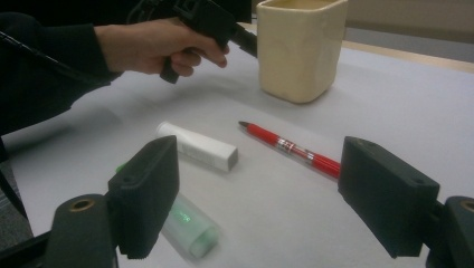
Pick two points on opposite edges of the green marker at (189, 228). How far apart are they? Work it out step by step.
Actual size ≈ 3.2 cm
Opposite edges: (174, 246), (203, 212)
Size in pixels = sqrt((203 - 174)^2 + (246 - 212)^2) = 45 px
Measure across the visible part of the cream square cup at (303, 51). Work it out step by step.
Actual size ≈ 9.8 cm
Opposite edges: (257, 51), (339, 51)
Size in pixels = 339 - 257 = 82 px
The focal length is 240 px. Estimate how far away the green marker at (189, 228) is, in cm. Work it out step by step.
Distance = focal length * actual size / size in pixels = 240 * 3.2 / 45 = 17.1 cm
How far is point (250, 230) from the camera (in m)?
0.183
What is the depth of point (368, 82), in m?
0.342
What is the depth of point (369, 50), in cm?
47.7
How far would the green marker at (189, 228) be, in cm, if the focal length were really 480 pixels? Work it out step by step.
Distance = focal length * actual size / size in pixels = 480 * 3.2 / 45 = 34.1 cm
